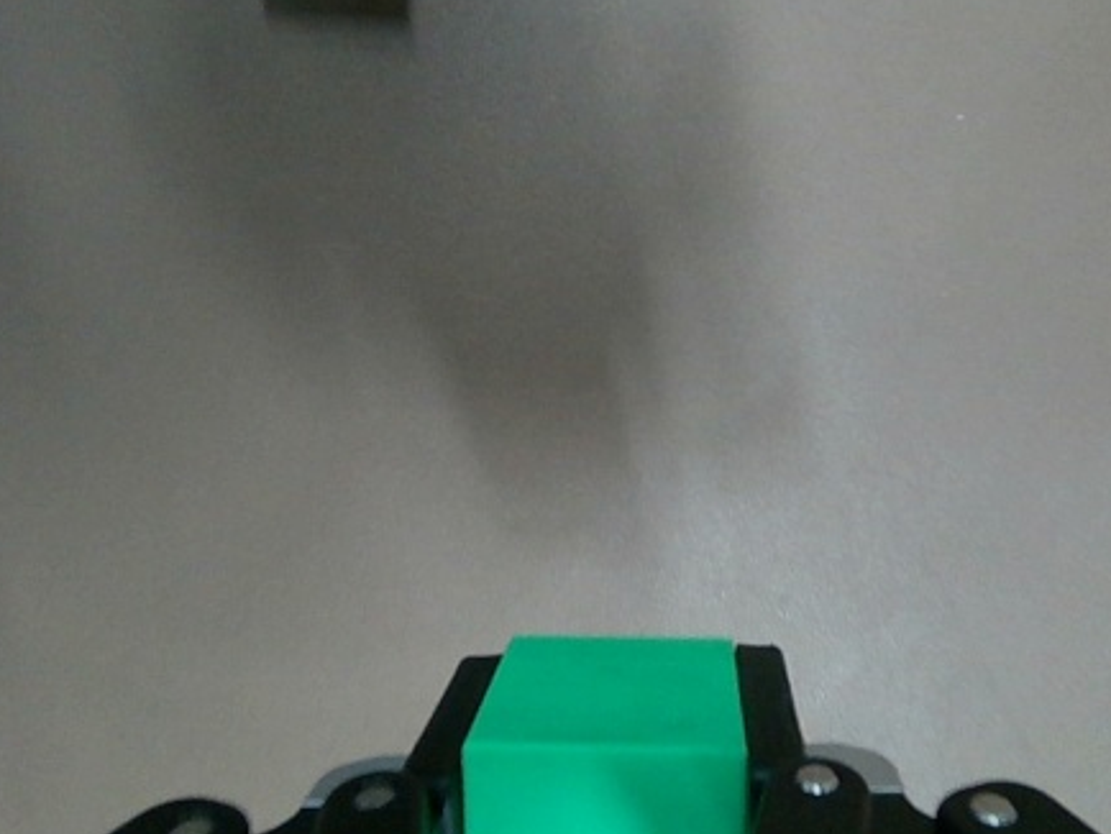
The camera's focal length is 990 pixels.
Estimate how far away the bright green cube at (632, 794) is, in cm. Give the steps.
True size: about 3.4 cm
Endpoints: (464, 794), (746, 794)
Apparent size = 746 - 464 = 282 px
Depth = focal length * true size / apparent size = 990 * 3.4 / 282 = 11.9 cm
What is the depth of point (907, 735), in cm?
25.7
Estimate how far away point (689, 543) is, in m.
0.251
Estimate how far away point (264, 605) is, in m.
0.248
